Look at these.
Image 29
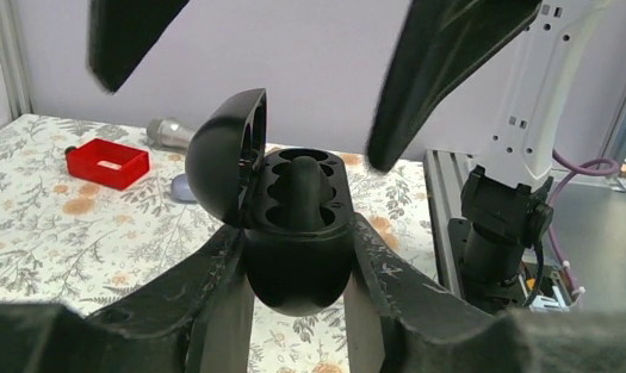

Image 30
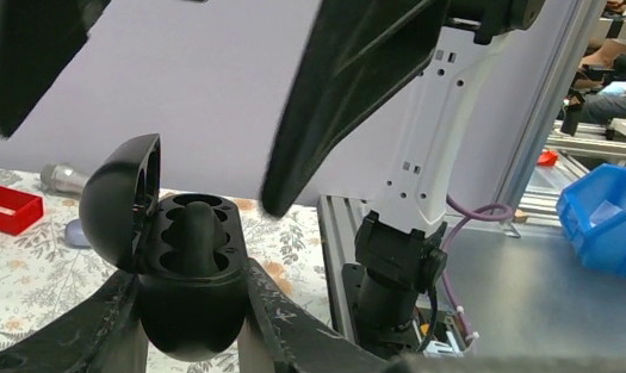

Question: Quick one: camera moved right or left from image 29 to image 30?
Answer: right

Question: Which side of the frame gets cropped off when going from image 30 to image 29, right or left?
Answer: right

